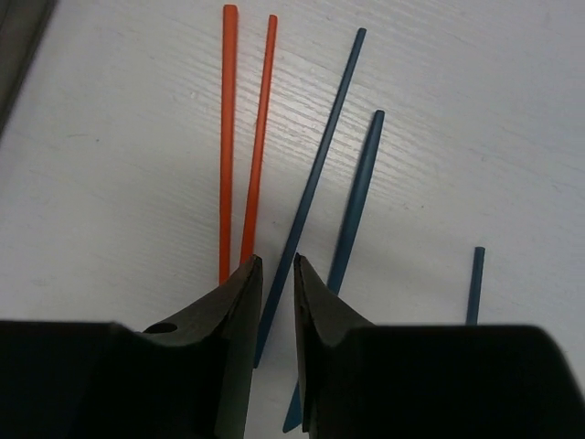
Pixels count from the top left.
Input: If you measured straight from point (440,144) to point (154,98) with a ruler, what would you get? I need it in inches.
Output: approx. 5.9 inches
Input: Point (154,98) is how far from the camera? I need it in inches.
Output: approx. 7.1 inches
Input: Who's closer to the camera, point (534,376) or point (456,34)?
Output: point (534,376)
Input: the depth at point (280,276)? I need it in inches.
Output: approx. 7.7 inches
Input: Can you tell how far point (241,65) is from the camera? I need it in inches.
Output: approx. 7.1 inches
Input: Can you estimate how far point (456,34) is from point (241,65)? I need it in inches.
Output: approx. 4.3 inches
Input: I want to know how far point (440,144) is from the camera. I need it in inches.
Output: approx. 7.4 inches
